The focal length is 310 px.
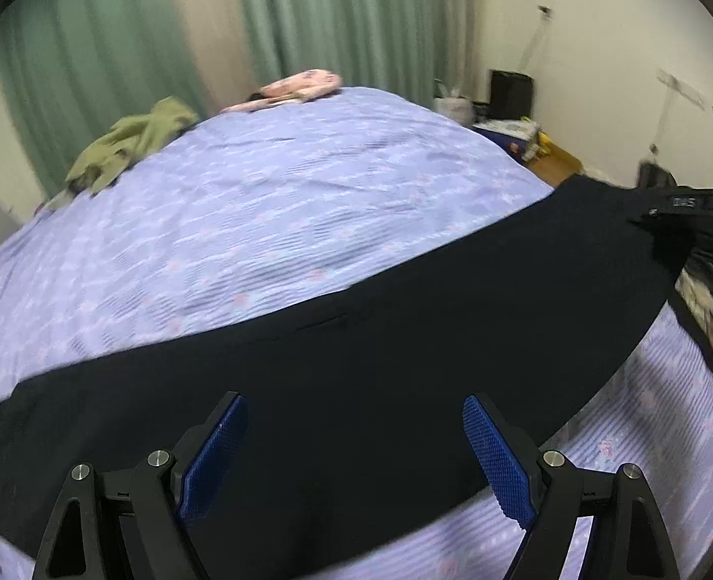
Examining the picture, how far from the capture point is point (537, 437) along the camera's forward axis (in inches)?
7.00

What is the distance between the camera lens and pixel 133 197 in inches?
21.43

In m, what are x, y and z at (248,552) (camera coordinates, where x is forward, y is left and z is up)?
(0.142, 0.074, -0.174)

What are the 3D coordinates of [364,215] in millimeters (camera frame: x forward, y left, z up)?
(396, -10, 98)

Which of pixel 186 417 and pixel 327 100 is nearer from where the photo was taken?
pixel 186 417

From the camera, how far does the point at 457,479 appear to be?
0.173 metres

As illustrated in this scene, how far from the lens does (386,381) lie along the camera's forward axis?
22.7cm

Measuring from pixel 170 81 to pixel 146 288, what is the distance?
1826 millimetres

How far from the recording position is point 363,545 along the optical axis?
151mm

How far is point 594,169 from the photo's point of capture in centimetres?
120.4

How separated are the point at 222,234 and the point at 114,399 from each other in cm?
25.7

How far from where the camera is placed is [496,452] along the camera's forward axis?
0.077m

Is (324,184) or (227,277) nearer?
(227,277)

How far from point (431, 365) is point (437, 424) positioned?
0.156 ft

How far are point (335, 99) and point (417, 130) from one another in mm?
473

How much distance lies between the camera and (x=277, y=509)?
0.166m

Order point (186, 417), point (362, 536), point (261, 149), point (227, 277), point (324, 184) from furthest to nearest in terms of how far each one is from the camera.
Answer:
point (261, 149) > point (324, 184) > point (227, 277) > point (186, 417) > point (362, 536)
